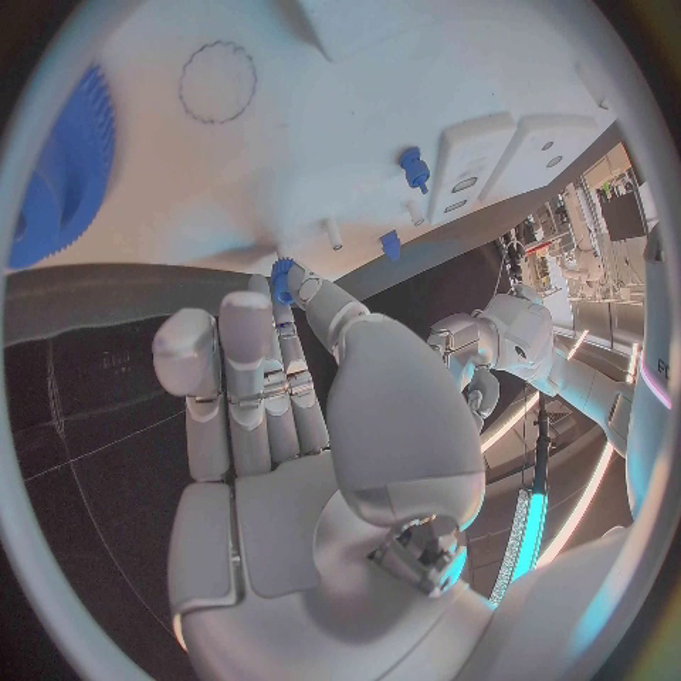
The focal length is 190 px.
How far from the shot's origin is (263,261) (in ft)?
0.47

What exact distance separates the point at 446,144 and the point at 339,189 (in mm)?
68

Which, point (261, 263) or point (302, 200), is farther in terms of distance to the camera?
point (261, 263)

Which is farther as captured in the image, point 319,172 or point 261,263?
point 261,263

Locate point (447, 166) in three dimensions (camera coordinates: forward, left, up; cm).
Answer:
(9.2, -7.4, 9.0)

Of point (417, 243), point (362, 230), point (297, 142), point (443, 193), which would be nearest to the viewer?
point (297, 142)

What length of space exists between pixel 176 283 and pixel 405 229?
0.739ft

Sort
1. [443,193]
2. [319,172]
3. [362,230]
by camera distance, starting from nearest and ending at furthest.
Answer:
[319,172], [443,193], [362,230]

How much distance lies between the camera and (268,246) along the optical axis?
0.13 meters

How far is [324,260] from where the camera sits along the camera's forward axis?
0.20m

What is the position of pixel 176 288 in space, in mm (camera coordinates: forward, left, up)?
(121, 126, 33)

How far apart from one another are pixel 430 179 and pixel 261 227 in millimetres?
124

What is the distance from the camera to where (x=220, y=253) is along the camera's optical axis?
107mm

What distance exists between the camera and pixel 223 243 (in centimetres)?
10.0

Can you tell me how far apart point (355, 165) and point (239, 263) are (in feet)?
0.32

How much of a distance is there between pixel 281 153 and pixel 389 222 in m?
0.13

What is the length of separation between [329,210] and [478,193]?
15.3 cm

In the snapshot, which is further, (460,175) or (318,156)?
(460,175)

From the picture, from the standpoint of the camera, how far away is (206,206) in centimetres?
7.0

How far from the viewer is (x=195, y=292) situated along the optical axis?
14.4cm

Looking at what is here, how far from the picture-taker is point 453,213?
0.567 feet

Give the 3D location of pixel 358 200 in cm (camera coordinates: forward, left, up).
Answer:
(11.9, -1.7, 7.8)

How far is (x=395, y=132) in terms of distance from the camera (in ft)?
0.23
